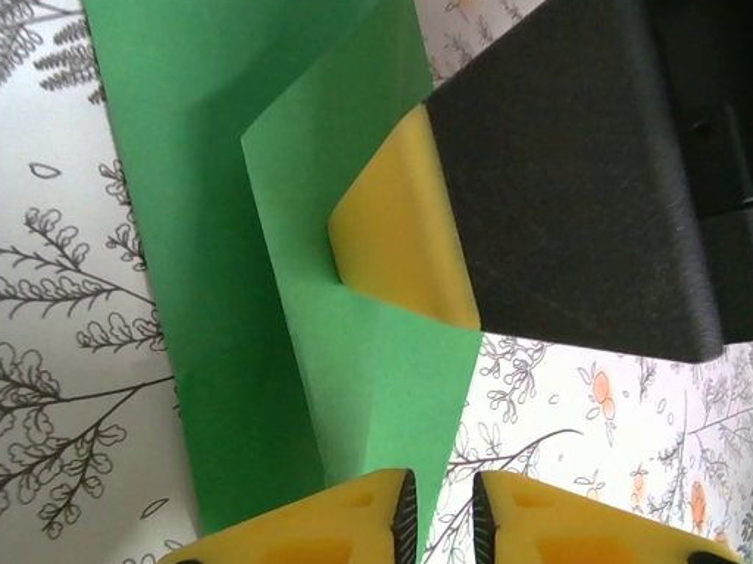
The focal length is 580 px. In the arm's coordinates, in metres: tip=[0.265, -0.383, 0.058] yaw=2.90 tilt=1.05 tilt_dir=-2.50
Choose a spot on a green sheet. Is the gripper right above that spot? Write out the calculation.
Green sheet: pixel (209, 21)
Going straight down, the gripper lands at: (299, 486)
Offset right in the picture ≈ -0.032 m
Offset up in the picture ≈ 0.096 m
Picture right, in the arm's axes = (cos(yaw), sin(yaw)) = (cos(2.90), sin(2.90)) = (-0.971, 0.239)
Picture up, in the arm's axes = (-sin(yaw), cos(yaw)) = (-0.239, -0.971)
Move = offset right × picture right + offset up × picture up = -0.032 × (-0.971, 0.239) + 0.096 × (-0.239, -0.971) = (0.008, -0.101) m
Target = tip + move = (0.265, -0.383) + (0.008, -0.101) = (0.273, -0.484) m
Length of the move = √(0.008² + (-0.101)²) = 0.101 m
Lined up (within 0.02 m)? 0.101 ≥ 0.02, so no
